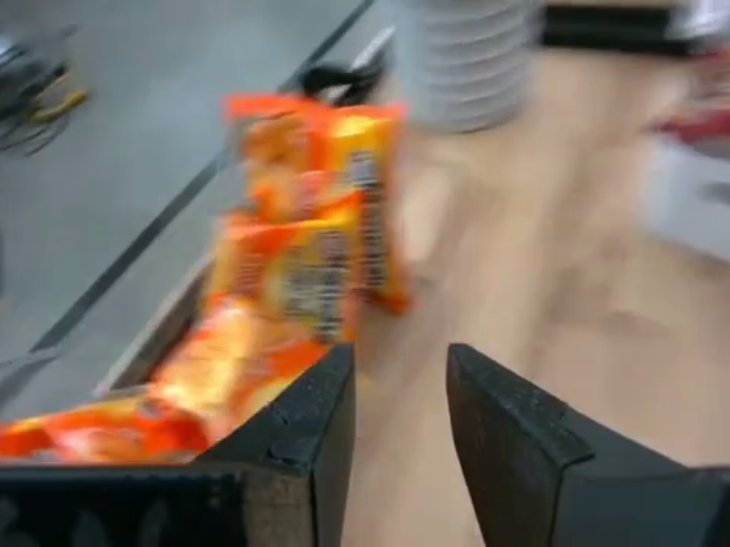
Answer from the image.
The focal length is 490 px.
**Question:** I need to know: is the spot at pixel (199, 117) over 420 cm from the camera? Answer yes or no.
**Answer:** no

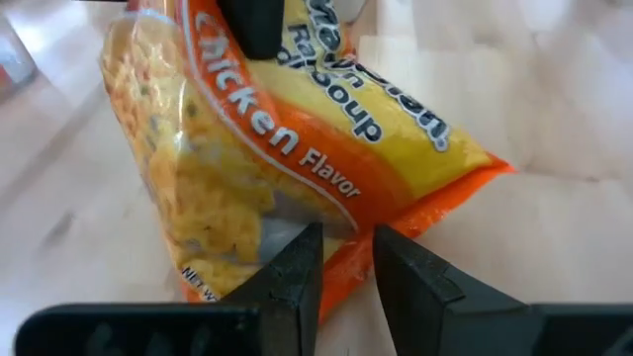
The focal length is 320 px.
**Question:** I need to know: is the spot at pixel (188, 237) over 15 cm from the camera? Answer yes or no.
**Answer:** no

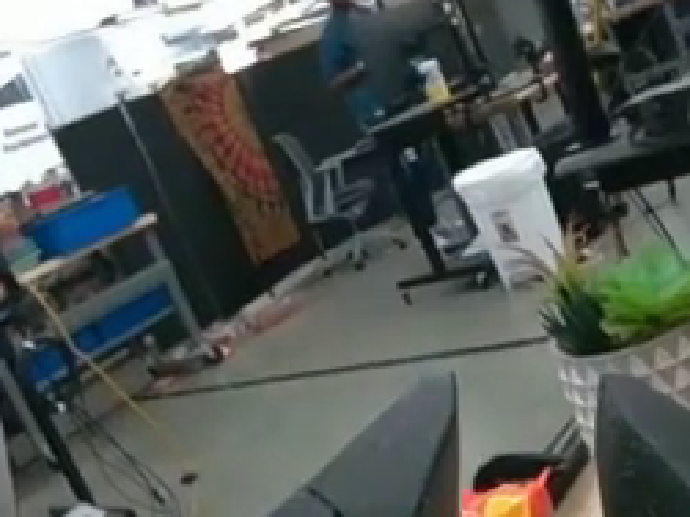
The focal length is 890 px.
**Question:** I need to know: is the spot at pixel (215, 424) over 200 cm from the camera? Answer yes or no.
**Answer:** yes

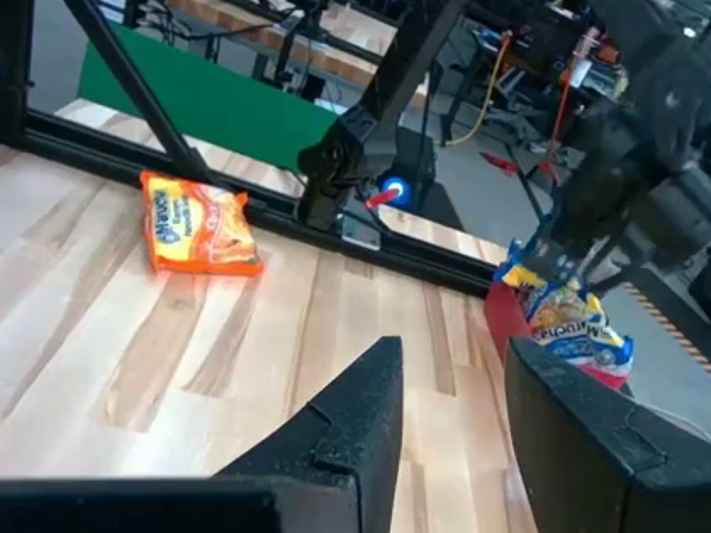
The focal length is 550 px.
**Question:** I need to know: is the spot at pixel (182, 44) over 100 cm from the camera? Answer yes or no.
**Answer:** yes

